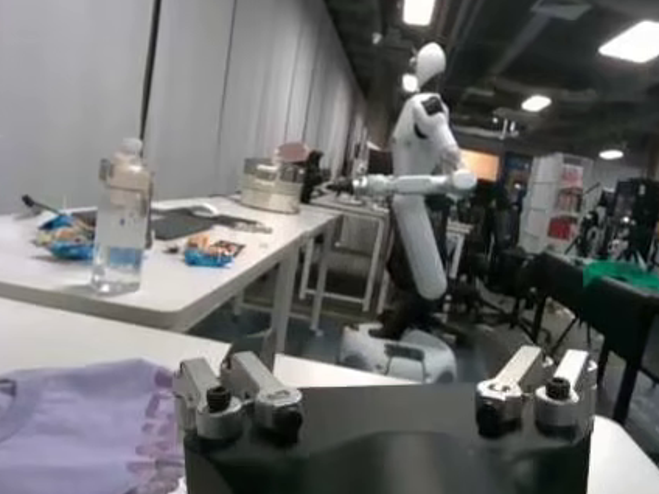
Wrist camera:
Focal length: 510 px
the point at (230, 286) vs the point at (104, 101) closest - The point at (230, 286).
the point at (409, 216) camera range - 2.12 m.
the point at (24, 283) depth value - 0.79 m.
depth at the point at (602, 132) - 5.84 m.
distance camera to the point at (59, 238) - 1.00 m.
the point at (647, 162) camera range - 5.68 m.
